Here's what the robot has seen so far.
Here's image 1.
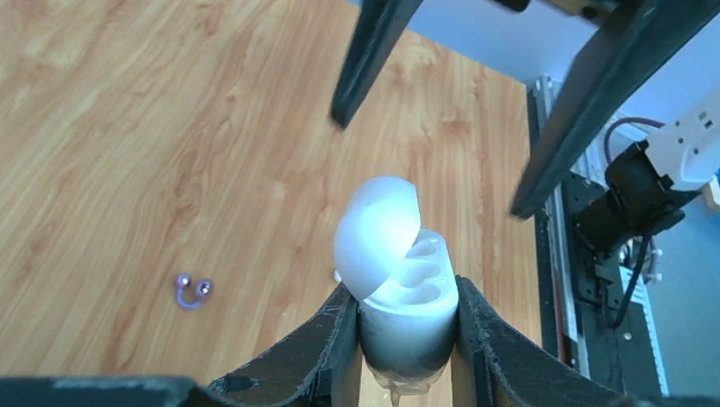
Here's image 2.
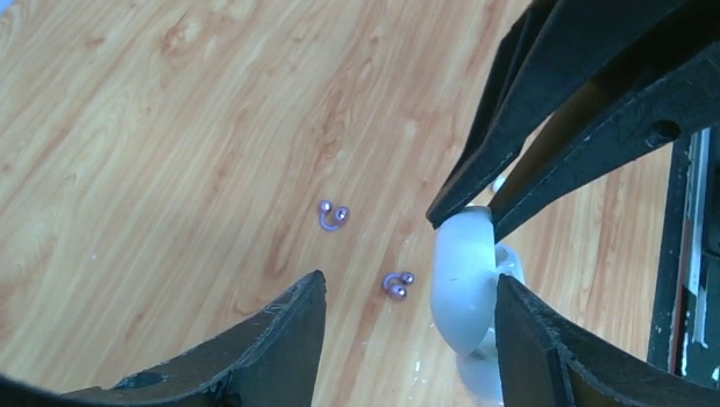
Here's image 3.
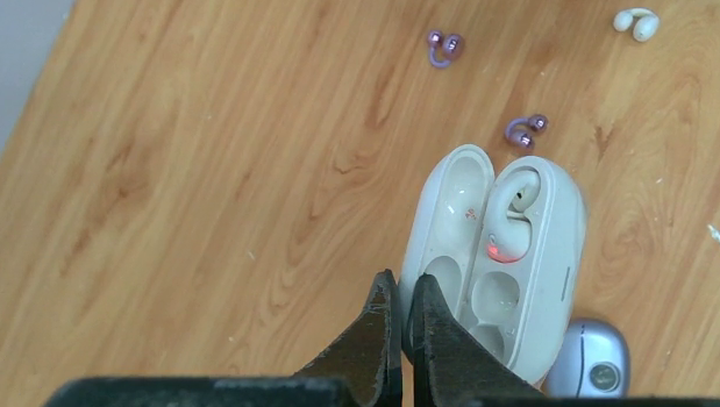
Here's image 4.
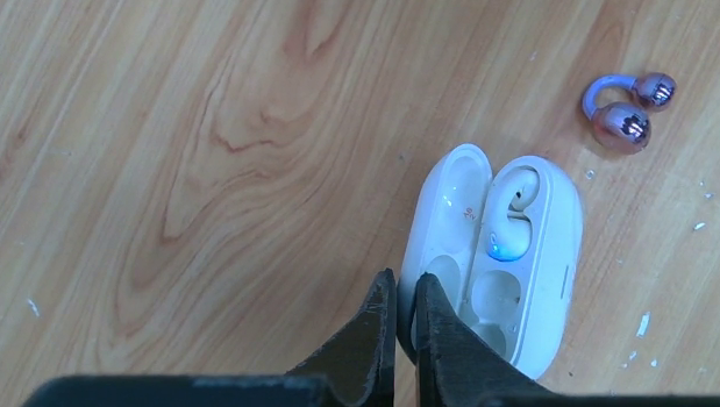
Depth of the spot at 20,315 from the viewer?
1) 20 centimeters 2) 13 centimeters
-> 1)
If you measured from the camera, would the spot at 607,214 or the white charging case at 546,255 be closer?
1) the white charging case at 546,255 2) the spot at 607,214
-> 1)
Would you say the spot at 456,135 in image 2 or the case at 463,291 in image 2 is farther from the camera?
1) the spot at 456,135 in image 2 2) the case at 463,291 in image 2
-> 1)
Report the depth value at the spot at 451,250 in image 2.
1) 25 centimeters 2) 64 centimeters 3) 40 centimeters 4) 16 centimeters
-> 4)
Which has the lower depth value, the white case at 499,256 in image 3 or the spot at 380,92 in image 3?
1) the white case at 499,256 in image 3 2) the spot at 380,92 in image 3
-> 1)
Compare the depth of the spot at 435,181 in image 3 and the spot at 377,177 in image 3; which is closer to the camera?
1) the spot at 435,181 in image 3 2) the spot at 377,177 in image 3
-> 1)
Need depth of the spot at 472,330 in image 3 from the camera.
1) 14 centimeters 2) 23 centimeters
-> 1)
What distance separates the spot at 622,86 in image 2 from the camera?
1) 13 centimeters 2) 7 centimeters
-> 1)
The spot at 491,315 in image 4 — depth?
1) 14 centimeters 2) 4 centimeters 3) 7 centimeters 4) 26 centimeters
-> 1)
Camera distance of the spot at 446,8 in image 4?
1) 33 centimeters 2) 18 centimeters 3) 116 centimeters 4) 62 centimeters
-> 2)
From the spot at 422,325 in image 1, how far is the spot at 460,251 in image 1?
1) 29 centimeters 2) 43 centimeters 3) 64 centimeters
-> 2)
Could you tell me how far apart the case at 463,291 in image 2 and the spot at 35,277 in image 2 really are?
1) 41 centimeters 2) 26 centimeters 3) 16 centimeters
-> 1)
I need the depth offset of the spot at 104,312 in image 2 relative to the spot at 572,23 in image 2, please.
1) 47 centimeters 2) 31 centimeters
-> 2)
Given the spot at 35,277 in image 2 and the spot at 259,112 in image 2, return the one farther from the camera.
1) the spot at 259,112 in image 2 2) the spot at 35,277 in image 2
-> 1)
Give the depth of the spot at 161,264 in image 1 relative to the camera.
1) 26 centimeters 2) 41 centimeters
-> 2)
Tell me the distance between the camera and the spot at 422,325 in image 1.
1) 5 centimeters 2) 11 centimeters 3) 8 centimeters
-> 2)
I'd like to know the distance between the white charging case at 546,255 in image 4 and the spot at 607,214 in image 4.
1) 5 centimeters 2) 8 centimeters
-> 1)
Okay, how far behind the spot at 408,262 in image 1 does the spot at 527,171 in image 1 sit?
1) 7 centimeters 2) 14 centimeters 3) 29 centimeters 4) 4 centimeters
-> 4)
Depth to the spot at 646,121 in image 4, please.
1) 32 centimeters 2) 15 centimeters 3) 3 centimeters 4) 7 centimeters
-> 2)
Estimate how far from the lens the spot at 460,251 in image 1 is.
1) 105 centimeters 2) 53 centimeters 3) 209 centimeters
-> 2)
